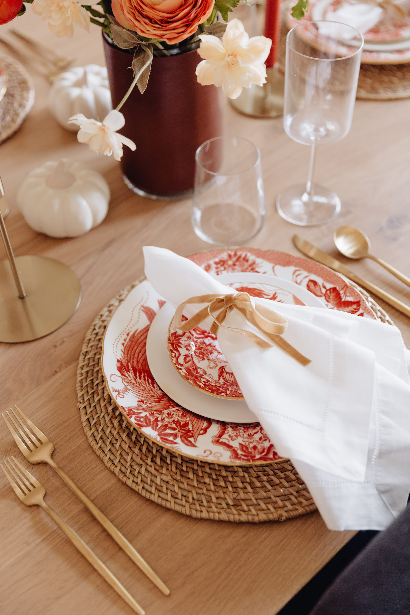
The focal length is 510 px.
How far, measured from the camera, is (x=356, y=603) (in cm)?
46

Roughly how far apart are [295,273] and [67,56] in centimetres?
84

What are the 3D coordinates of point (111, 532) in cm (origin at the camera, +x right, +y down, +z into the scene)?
(-10, 24, 56)

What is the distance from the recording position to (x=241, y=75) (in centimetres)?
60

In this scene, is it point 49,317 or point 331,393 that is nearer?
point 331,393

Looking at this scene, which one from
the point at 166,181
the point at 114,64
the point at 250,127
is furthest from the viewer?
the point at 250,127

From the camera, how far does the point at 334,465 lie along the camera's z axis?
507 millimetres

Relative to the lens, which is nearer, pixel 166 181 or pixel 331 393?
pixel 331 393

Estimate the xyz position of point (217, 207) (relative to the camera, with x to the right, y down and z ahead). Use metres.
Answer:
(0.02, -0.17, 0.89)

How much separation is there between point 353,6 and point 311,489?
42.8 inches

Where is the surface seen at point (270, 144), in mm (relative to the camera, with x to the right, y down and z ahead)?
(130, -324, 1020)

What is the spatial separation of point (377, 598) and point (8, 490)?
1.36ft

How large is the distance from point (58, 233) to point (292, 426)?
53 centimetres

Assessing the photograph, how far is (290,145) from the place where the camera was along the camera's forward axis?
1.02m

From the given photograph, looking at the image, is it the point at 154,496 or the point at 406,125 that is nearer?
the point at 154,496

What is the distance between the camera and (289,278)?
73 centimetres

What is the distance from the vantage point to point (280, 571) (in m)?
0.53

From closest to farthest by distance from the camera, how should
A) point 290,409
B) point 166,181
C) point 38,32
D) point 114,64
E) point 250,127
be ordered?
point 290,409
point 114,64
point 166,181
point 250,127
point 38,32

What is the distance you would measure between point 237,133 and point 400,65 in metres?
0.41

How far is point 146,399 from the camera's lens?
2.04 ft

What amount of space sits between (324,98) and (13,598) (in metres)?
0.77

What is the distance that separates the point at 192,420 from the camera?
0.60 meters

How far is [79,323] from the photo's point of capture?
765 mm
